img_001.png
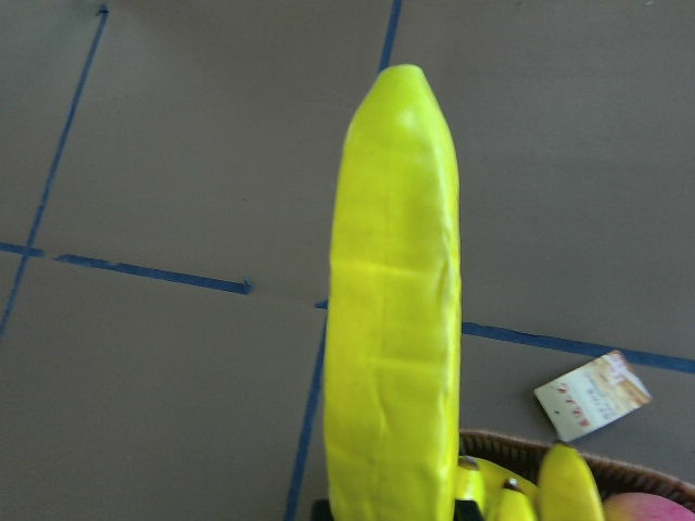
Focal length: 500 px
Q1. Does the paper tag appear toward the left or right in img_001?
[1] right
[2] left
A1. 1

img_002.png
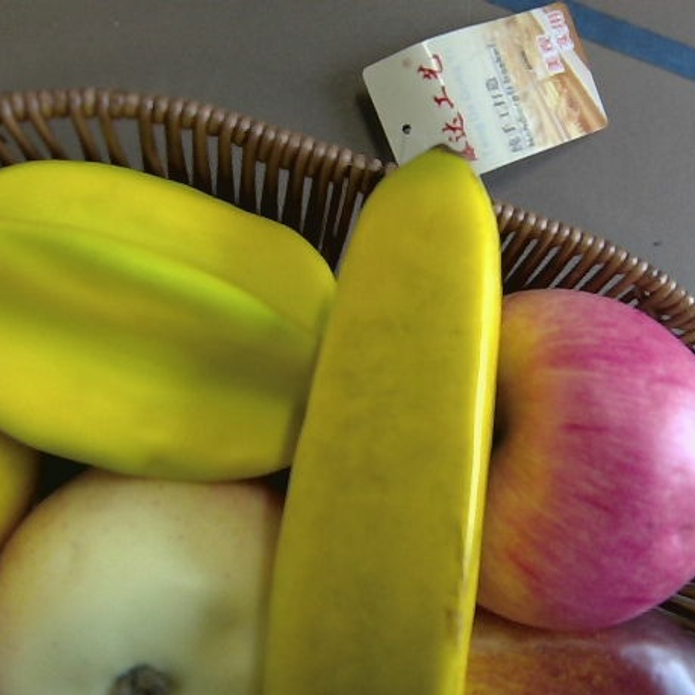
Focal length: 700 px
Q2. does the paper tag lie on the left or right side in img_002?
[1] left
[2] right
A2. 2

